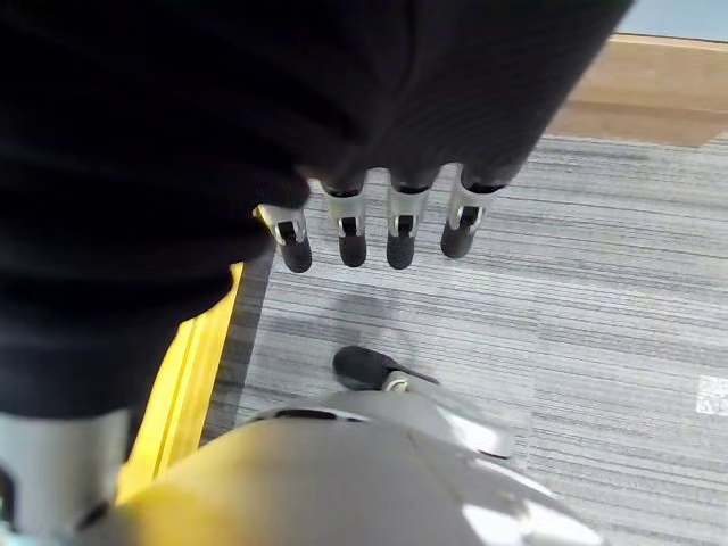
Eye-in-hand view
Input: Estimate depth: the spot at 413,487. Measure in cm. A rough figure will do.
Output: It's about 12 cm away.
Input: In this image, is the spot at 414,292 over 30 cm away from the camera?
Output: Yes
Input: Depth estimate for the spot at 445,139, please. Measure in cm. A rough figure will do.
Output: Roughly 8 cm.
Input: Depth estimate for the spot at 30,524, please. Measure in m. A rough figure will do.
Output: About 0.07 m from the camera.
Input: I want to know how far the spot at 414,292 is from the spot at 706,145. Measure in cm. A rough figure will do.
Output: I'd say 55 cm.
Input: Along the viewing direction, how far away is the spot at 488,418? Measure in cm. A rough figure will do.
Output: Roughly 57 cm from the viewpoint.
